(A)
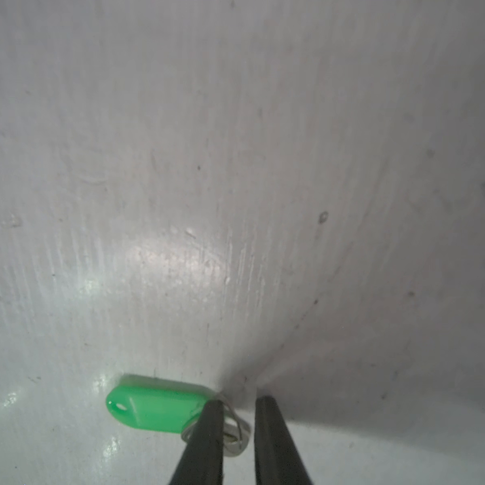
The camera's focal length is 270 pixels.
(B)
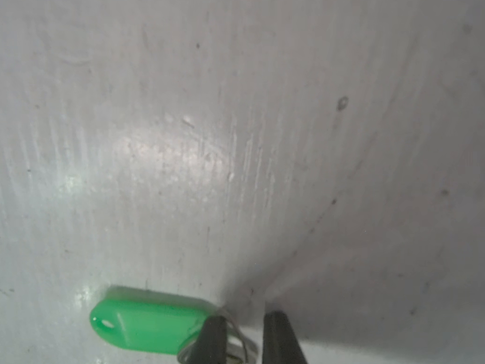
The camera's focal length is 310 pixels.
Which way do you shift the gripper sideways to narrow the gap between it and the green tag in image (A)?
Left.

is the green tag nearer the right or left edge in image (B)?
Left.

